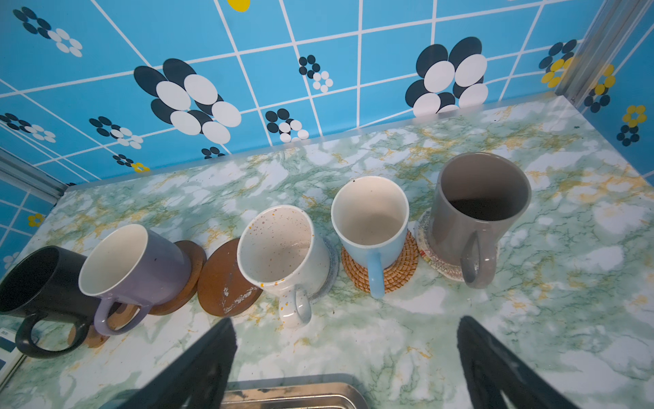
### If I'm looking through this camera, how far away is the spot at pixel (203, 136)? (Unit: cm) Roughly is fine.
50 centimeters.

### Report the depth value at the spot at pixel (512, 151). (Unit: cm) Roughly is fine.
38 centimeters.

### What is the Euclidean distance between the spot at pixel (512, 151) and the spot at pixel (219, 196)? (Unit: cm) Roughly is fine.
53 centimeters.

